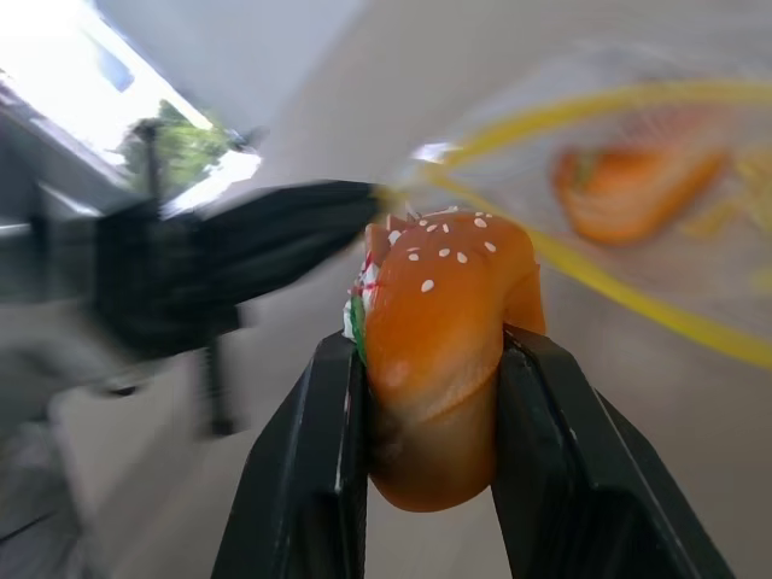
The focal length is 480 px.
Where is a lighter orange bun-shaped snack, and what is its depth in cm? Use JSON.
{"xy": [449, 276], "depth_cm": 7.5}
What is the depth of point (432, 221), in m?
0.089
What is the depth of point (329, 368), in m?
0.070
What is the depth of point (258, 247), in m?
0.180
